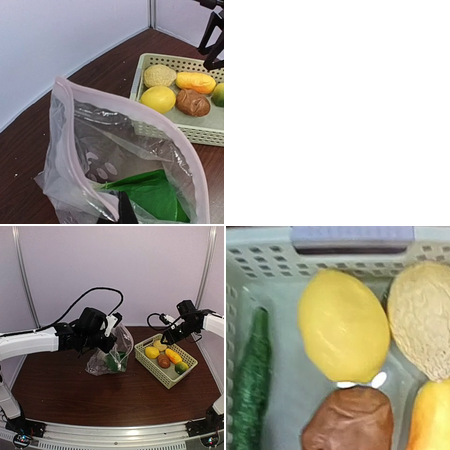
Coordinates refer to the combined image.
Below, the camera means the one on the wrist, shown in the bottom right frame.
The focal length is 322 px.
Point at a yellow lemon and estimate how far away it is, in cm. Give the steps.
Location: (342, 324)
Endpoints: (344, 272), (344, 381)
Span in the image = 381 - 272 = 109 px
Physical span: about 7.8 cm
Depth = focal length * physical span / span in the image = 322 * 7.8 / 109 = 23.0 cm
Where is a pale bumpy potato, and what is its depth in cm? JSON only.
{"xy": [434, 317], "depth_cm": 19.4}
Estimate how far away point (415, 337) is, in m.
0.20
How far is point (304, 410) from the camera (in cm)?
25.7
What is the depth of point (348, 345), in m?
0.21
